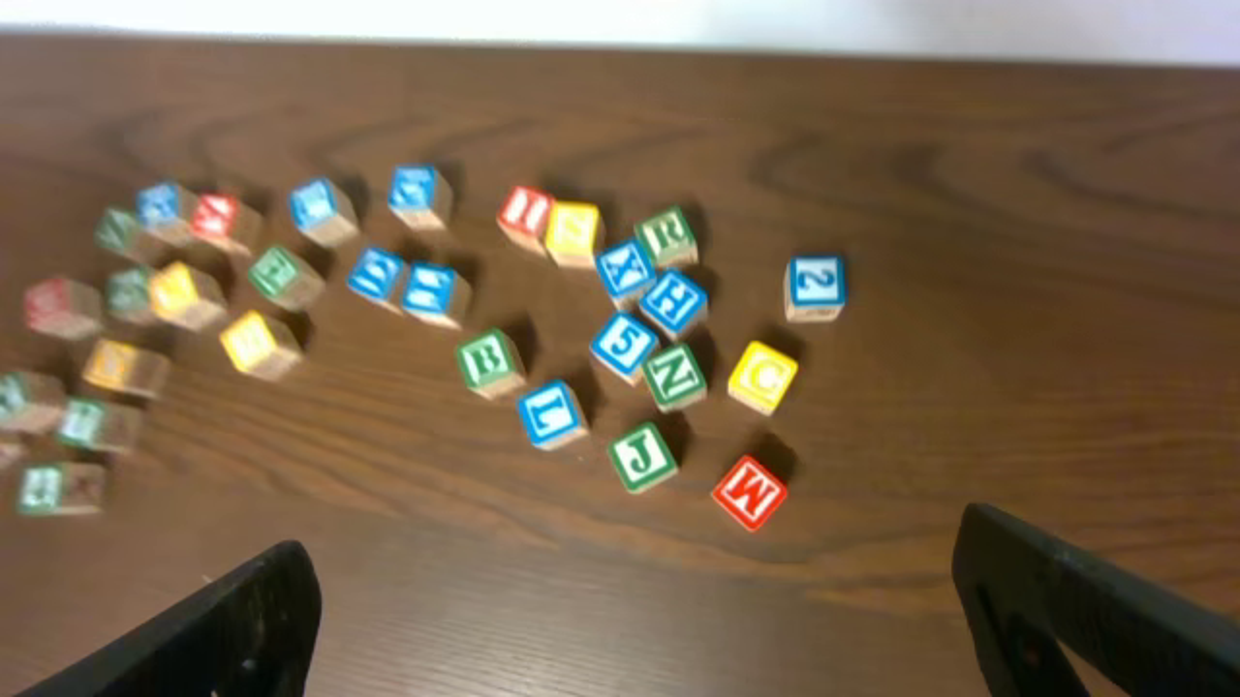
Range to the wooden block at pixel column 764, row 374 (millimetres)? About 353 mm.
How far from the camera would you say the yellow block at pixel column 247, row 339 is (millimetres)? 413 mm from the camera.
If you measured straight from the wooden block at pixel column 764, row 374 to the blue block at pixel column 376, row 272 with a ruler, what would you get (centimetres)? Around 25.4 cm.
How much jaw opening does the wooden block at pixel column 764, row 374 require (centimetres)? Probably around 3.1 cm.
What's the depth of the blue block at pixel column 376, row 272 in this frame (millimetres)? Around 409 mm.
